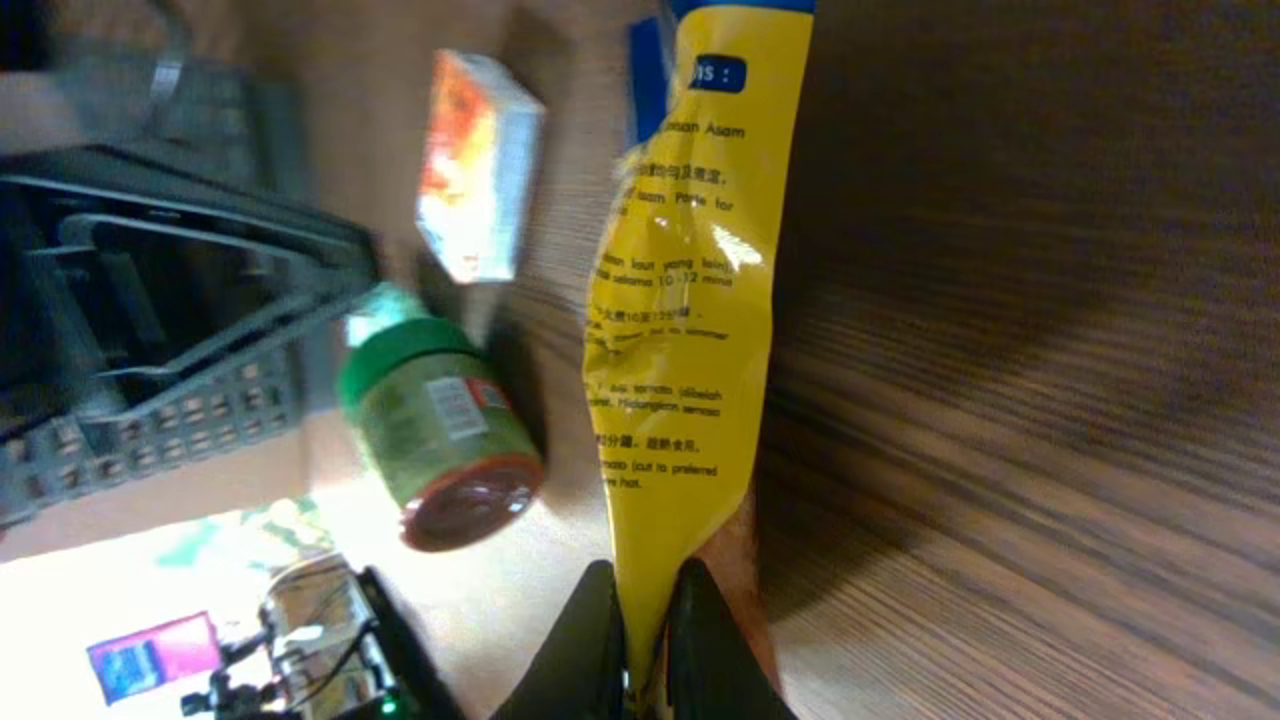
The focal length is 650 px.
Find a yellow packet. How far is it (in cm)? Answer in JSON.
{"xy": [683, 283], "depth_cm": 8.7}
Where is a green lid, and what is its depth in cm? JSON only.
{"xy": [429, 337], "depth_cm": 27.6}
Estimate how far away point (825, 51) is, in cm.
14.0
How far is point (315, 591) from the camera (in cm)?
235.1
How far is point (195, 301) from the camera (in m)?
0.180
